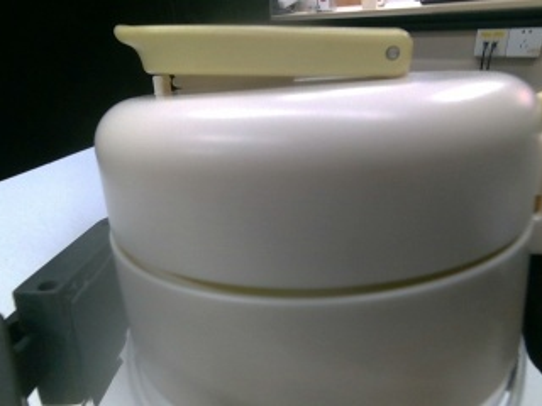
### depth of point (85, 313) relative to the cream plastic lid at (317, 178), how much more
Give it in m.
0.021

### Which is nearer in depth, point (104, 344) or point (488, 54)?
point (104, 344)

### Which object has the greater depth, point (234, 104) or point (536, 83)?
point (536, 83)

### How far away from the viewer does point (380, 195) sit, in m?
0.045

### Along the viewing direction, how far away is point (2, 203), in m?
0.318

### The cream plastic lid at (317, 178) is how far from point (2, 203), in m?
0.362

